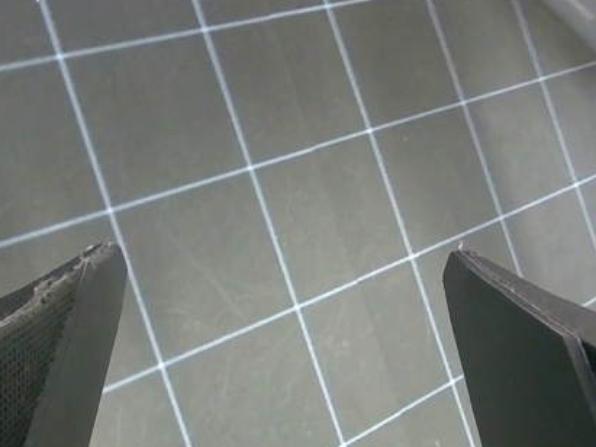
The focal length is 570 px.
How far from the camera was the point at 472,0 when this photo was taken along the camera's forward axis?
523 mm

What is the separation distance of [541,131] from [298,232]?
0.909 ft

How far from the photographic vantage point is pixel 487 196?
0.508 metres

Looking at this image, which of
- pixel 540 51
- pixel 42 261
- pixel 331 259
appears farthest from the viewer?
pixel 540 51

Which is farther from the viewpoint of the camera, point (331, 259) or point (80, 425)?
point (331, 259)

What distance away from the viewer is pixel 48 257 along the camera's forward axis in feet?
1.185

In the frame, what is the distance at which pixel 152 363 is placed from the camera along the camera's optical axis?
0.381 metres

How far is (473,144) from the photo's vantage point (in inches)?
19.94

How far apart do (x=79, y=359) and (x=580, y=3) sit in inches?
22.51

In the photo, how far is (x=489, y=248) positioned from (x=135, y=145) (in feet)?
1.024

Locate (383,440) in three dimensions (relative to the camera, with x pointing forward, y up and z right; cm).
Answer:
(44.5, -16.6, 6.6)

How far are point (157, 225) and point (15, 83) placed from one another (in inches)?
5.10

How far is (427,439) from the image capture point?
461 mm

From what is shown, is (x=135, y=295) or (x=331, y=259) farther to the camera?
(x=331, y=259)

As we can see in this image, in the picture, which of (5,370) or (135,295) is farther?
(135,295)

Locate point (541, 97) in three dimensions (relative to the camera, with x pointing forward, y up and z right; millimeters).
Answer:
(547, 123, 238)

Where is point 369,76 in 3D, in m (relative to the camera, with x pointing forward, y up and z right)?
(0.469, 0.123, 0.059)

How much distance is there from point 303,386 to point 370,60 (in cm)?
26.6

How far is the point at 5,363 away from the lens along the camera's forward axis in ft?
0.289

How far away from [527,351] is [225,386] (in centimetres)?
32.5

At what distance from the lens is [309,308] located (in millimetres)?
430

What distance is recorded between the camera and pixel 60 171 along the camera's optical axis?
368 mm

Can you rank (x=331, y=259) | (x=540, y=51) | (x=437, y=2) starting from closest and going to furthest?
(x=331, y=259), (x=437, y=2), (x=540, y=51)
